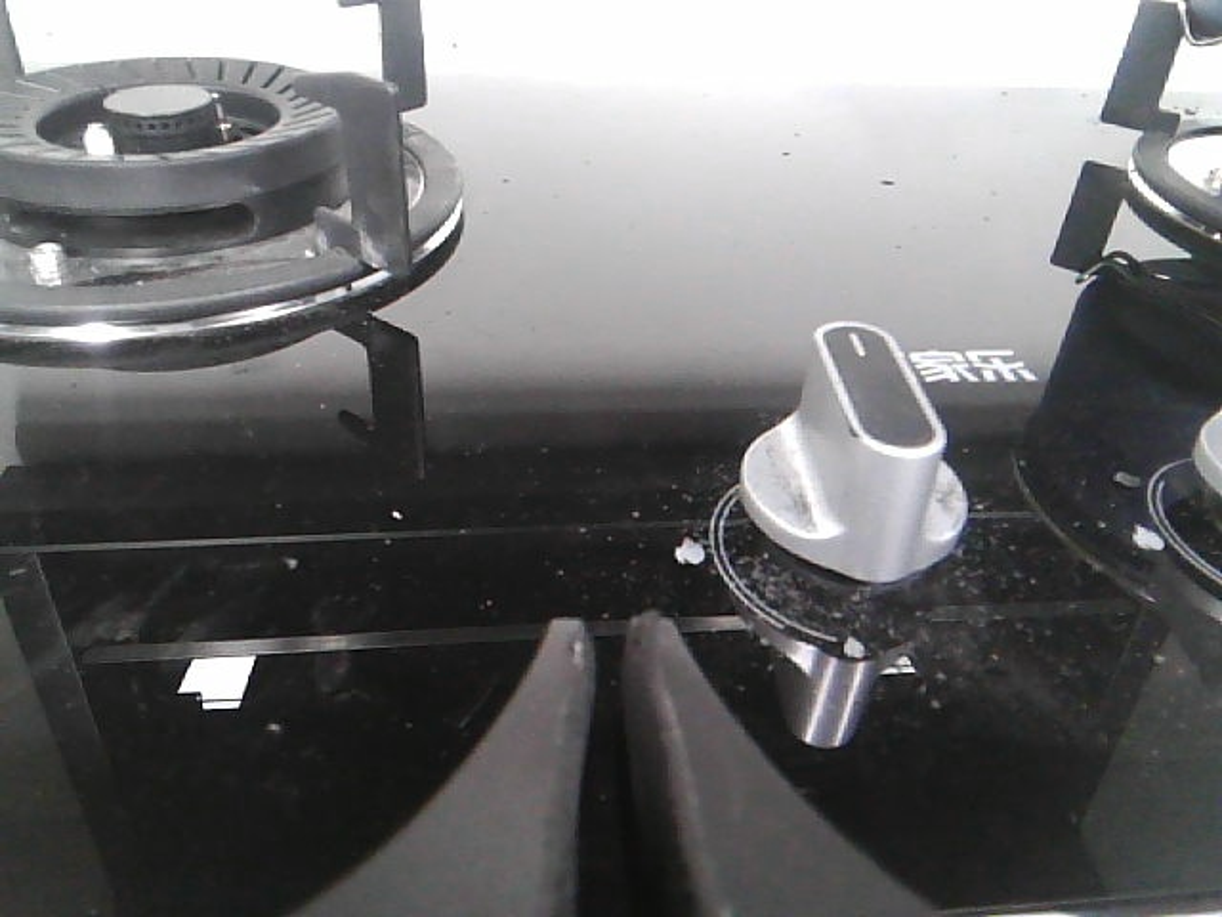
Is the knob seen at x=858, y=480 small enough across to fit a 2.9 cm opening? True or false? false
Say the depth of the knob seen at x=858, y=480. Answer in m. ~0.168 m
